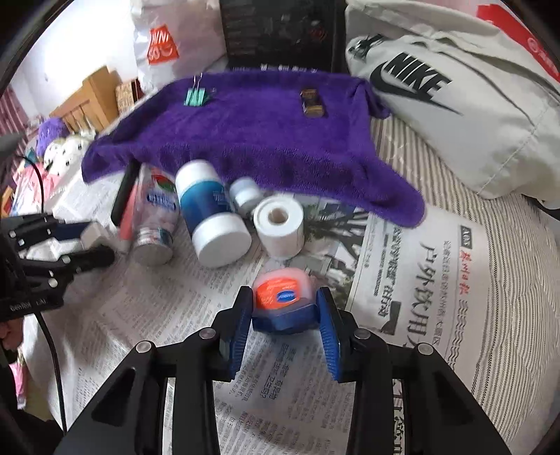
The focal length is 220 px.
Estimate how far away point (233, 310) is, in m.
0.093
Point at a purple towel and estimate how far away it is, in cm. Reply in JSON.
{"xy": [253, 128], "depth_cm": 21.6}
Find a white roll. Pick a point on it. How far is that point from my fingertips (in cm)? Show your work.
Where the fingertips would meet: at (286, 297), depth ≈ 12.9 cm
White roll: at (279, 215), depth ≈ 13.1 cm
Ahead = object depth - fingertip depth = 13.1 - 12.9 = 0.2 cm
Right of the fingertips ≈ -0.4 cm
Down from the fingertips ≈ -5.0 cm
Straight-line distance = √(ahead² + right² + down²) = √(0.2² + (-0.4)² + (-5.0)²) = 5.0 cm
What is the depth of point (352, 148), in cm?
15.1
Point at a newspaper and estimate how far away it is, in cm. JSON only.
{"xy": [407, 286], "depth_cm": 12.6}
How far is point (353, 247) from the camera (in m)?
0.144
